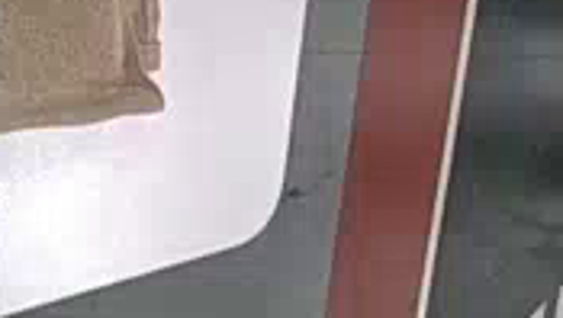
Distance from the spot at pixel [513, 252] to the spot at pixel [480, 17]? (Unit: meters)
~1.807 m

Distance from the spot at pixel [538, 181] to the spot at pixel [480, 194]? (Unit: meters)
~1.129 m

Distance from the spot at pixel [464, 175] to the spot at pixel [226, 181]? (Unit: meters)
~3.013 m

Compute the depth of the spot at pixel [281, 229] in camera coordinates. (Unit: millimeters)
Approximately 2045 mm.

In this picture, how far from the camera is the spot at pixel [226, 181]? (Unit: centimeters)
It's roughly 42.5 cm from the lens.

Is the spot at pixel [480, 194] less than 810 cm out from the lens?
Yes.

